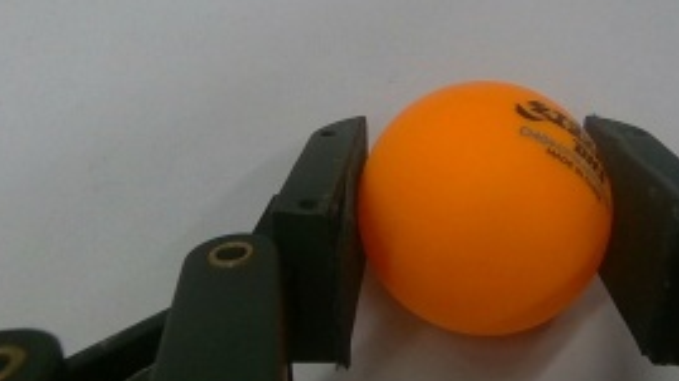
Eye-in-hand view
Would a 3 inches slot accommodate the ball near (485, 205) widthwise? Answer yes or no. Yes.
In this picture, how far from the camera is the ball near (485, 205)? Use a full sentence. In camera coordinates, the ball near (485, 205) has a depth of 2.5 inches.
